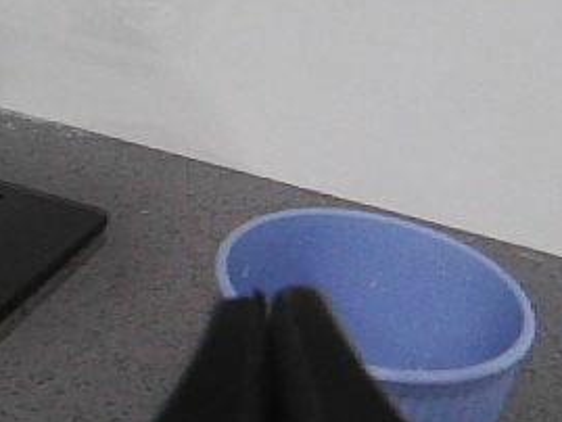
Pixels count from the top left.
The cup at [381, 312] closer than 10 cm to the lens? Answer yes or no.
No
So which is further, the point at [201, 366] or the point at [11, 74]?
The point at [11, 74]
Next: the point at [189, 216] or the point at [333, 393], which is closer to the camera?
The point at [333, 393]
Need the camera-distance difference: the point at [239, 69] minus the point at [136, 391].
About 16.8 cm
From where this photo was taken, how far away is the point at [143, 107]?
About 57.9 cm
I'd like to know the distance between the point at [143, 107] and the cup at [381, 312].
About 31.2 cm
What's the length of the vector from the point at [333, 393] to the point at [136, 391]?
About 30.4 cm
